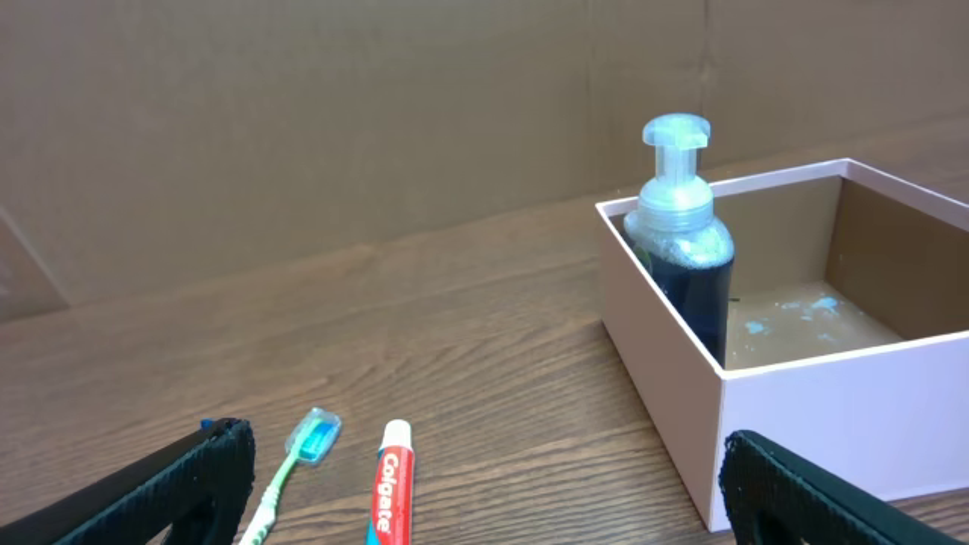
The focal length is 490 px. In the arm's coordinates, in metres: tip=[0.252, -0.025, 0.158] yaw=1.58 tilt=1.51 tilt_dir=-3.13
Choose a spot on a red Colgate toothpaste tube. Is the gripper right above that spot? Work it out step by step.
Red Colgate toothpaste tube: at (391, 467)
Spot straight below the gripper: below the picture
Offset right in the picture ≈ -0.078 m
Offset up in the picture ≈ 0.124 m
Picture right, in the arm's axes = (cos(yaw), sin(yaw)) = (cos(1.58), sin(1.58)) = (-0.009, 1.000)
Picture up, in the arm's axes = (-sin(yaw), cos(yaw)) = (-1.000, -0.009)
Move = offset right · picture right + offset up · picture up = -0.078 · (-0.009, 1.000) + 0.124 · (-1.000, -0.009) = (-0.123, -0.079) m
Target = tip + move = (0.252, -0.025) + (-0.123, -0.079) = (0.129, -0.104) m
Length of the move = √((-0.123)² + (-0.079)²) = 0.146 m
Lined up (within 0.02 m)? 0.146 ≥ 0.02, so no
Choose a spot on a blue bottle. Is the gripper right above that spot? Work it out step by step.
Blue bottle: at (677, 235)
Spot straight below the gripper: below the picture
Offset right in the picture ≈ 0.100 m
Offset up in the picture ≈ 0.184 m
Picture right, in the arm's axes = (cos(yaw), sin(yaw)) = (cos(1.58), sin(1.58)) = (-0.009, 1.000)
Picture up, in the arm's axes = (-sin(yaw), cos(yaw)) = (-1.000, -0.009)
Move = offset right · picture right + offset up · picture up = 0.100 · (-0.009, 1.000) + 0.184 · (-1.000, -0.009) = (-0.185, 0.098) m
Target = tip + move = (0.252, -0.025) + (-0.185, 0.098) = (0.067, 0.073) m
Length of the move = √((-0.185)² + 0.098²) = 0.209 m
Lined up (within 0.02 m)? 0.209 ≥ 0.02, so no
